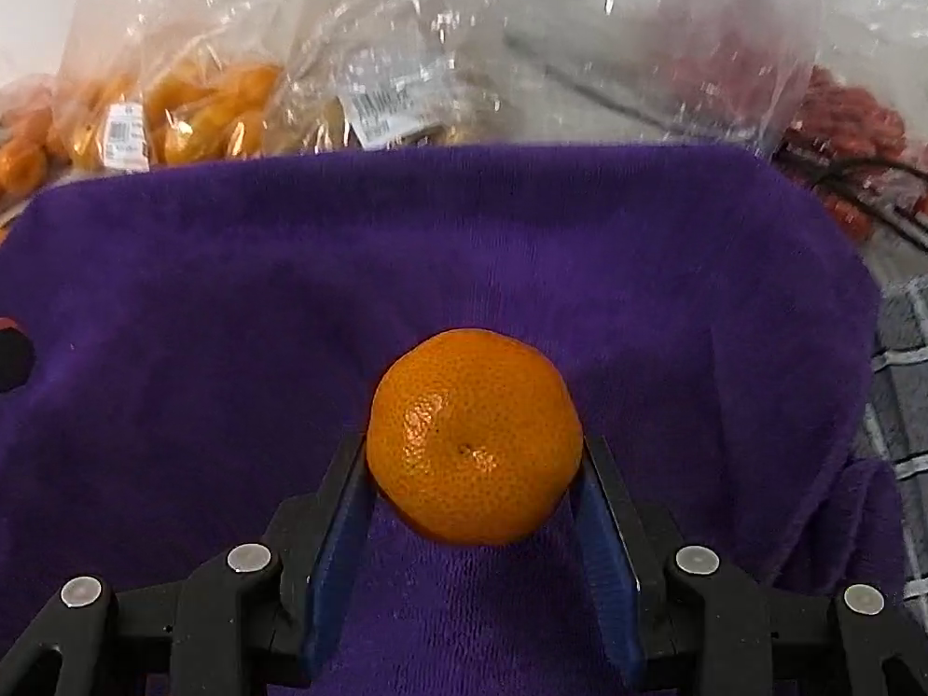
Horizontal move in the image needed to bring the large orange mandarin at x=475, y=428 to the purple towel at x=216, y=319: left.
the purple towel at x=216, y=319 is the destination; in depth from the camera, the large orange mandarin goes farther
the on-screen vertical direction for getting the purple towel at x=216, y=319 to the large orange mandarin is down
